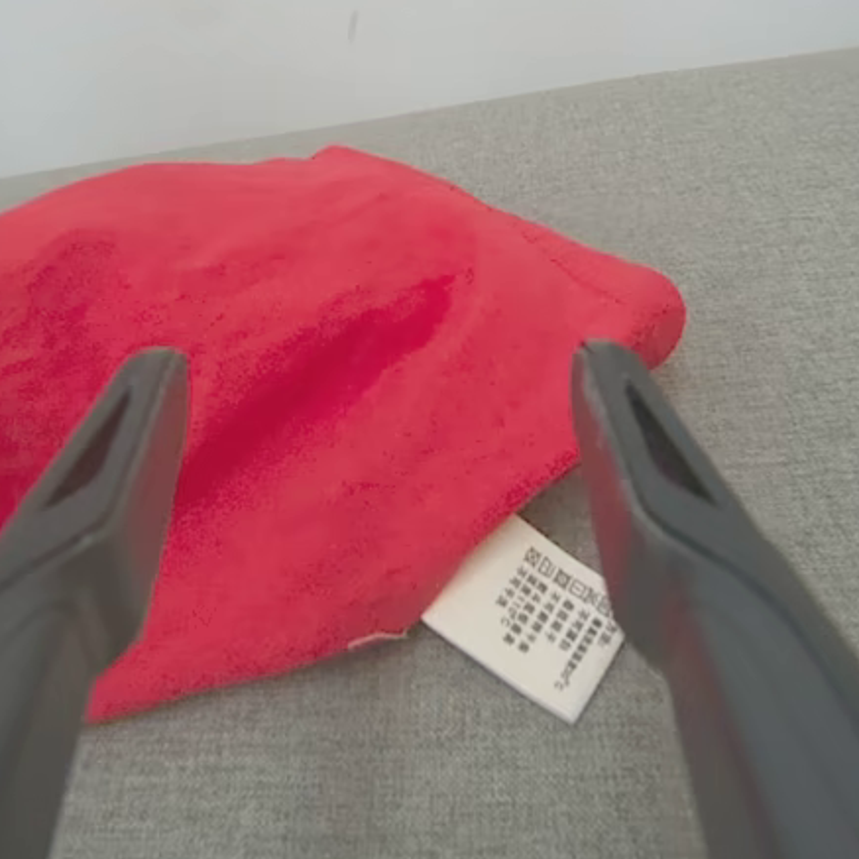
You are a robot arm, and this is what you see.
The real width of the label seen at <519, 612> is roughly 0.035 metres.
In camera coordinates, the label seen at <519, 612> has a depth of 0.185 metres.
